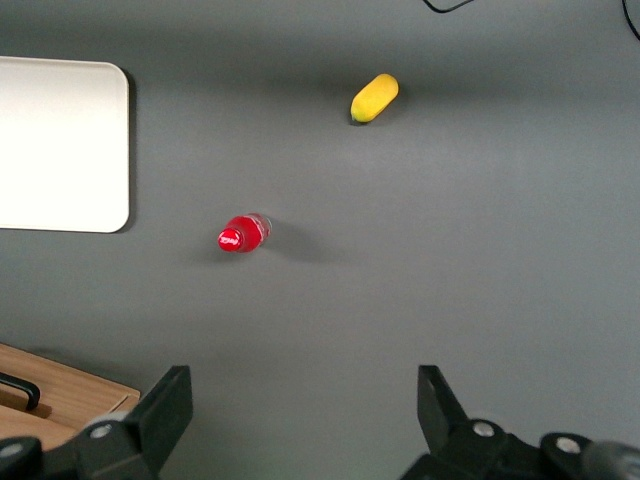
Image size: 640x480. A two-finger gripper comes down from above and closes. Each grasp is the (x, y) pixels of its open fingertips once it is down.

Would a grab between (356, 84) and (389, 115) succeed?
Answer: Yes

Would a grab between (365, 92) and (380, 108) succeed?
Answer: No

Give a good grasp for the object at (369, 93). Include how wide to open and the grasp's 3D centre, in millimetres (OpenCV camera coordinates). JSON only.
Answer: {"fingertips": [[358, 85], [386, 115]], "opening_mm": 64, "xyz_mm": [76, -220, 606]}

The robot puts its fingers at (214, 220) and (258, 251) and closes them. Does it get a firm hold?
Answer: Yes

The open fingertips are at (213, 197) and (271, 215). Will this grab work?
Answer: No

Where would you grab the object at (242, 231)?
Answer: [[230, 215], [250, 255]]

